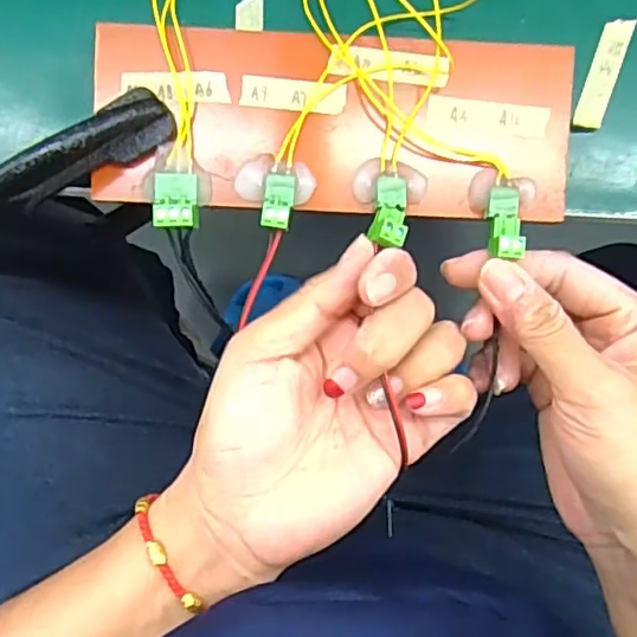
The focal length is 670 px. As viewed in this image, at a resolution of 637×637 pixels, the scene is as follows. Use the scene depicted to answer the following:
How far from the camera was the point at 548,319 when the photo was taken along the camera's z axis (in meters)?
0.260

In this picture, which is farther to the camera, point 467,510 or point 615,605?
point 467,510

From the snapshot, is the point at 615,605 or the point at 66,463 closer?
the point at 615,605

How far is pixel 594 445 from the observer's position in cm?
25.1

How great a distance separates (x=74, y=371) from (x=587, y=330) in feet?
1.036

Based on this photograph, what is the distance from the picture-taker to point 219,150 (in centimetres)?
27.9

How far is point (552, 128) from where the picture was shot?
280mm

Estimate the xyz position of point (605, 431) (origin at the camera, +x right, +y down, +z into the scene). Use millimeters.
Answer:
(105, 42, 248)

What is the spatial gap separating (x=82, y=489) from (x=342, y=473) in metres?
0.245

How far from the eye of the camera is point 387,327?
25.0 cm

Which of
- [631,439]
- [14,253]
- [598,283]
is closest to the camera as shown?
[631,439]

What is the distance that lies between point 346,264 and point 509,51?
0.117 meters

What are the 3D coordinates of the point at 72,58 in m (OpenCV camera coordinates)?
(-0.104, -0.110, 0.286)

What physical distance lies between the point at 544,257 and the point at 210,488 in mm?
164

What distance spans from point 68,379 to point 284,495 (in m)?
0.234

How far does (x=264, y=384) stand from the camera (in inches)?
10.26

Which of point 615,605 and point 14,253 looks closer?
point 615,605

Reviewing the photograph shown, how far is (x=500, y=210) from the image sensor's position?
0.274m

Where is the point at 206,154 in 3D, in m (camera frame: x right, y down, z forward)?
(-0.046, -0.068, 0.279)

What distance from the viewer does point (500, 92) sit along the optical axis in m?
0.289

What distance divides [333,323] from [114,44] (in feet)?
0.482

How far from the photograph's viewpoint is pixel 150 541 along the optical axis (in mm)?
266

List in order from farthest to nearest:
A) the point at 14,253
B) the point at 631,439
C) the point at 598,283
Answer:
the point at 14,253 > the point at 598,283 > the point at 631,439
